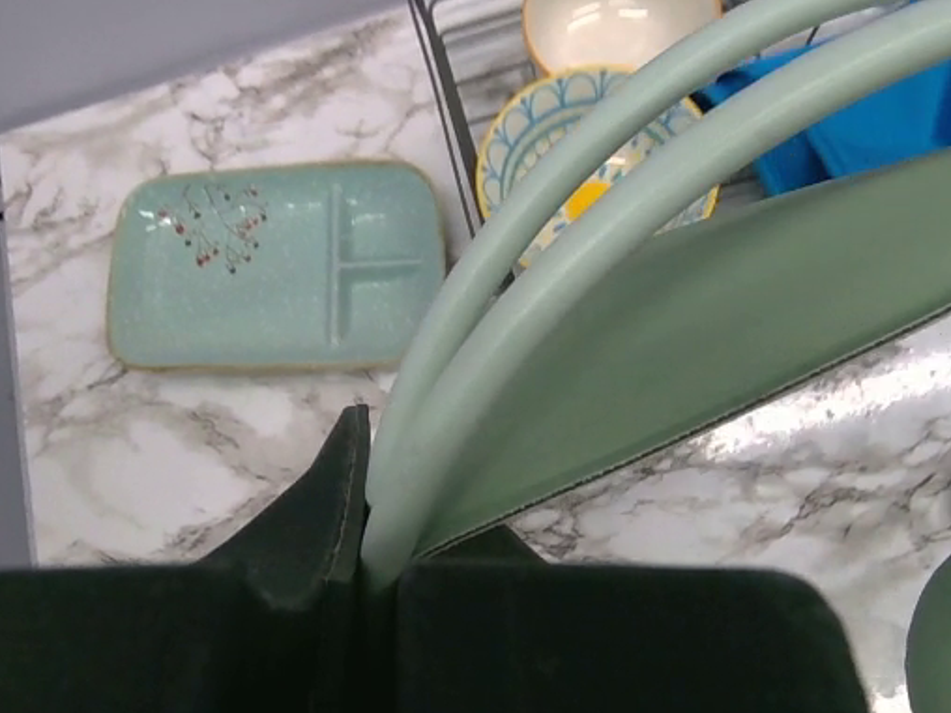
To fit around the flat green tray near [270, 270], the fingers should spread 5.3 in.
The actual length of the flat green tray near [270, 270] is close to 8.6 in.
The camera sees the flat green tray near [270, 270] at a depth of 18.9 in.
